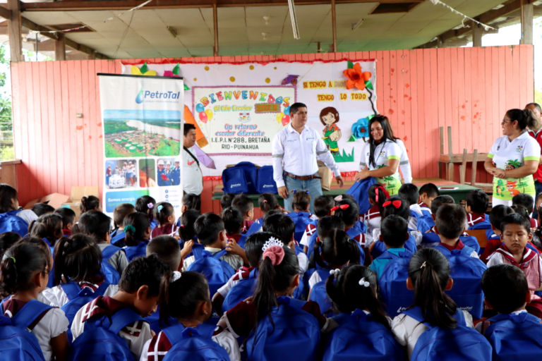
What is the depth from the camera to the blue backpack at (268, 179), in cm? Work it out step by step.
Edge pixels: (266, 165), (266, 192)
Actual size across the view ≈ 30.9 cm
Apparent size = 192 - 165 = 27 px
Focal length ≈ 440 px
Distance = focal length * actual size / apparent size = 440 * 30.9 / 27 = 503.6 cm
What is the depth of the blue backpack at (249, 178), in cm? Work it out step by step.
Edge pixels: (241, 161), (256, 193)
Actual size across the view ≈ 40.6 cm
Apparent size = sqrt((256 - 241)^2 + (193 - 161)^2) = 35 px
Distance = focal length * actual size / apparent size = 440 * 40.6 / 35 = 510.4 cm
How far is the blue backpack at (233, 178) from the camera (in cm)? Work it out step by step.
Edge pixels: (235, 166), (235, 193)
Actual size across the view ≈ 30.6 cm
Apparent size = 193 - 166 = 27 px
Distance = focal length * actual size / apparent size = 440 * 30.6 / 27 = 498.7 cm
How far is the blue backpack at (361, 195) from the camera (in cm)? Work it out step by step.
Edge pixels: (347, 193), (373, 177)
Actual size across the view ≈ 26.4 cm
Apparent size = sqrt((373 - 347)^2 + (193 - 177)^2) = 31 px
Distance = focal length * actual size / apparent size = 440 * 26.4 / 31 = 374.7 cm
